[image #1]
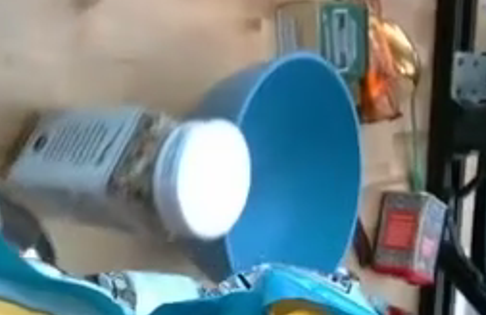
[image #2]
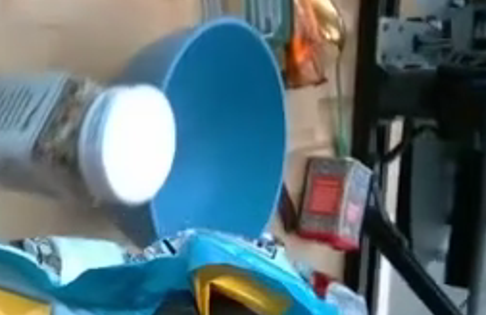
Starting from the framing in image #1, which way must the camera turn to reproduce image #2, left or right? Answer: Right.
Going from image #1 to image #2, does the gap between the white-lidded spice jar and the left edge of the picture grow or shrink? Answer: Shrink.
